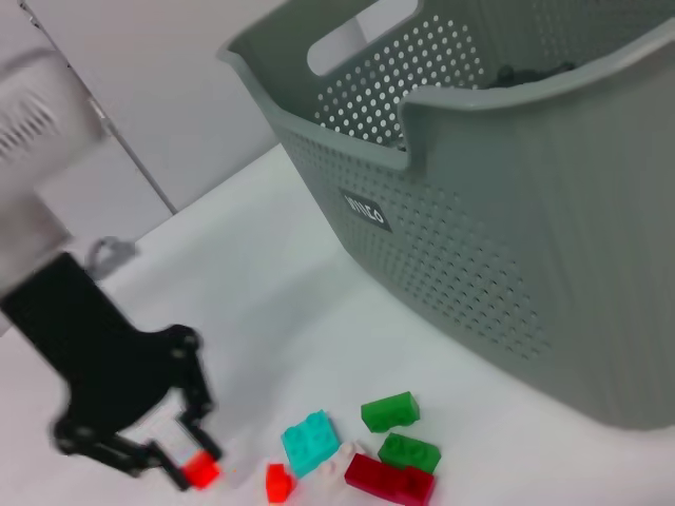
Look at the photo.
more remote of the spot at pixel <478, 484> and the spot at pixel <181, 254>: spot at pixel <181, 254>
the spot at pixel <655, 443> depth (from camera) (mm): 306
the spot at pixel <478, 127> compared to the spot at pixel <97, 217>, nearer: spot at pixel <478, 127>
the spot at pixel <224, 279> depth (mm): 612
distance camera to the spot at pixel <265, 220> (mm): 667
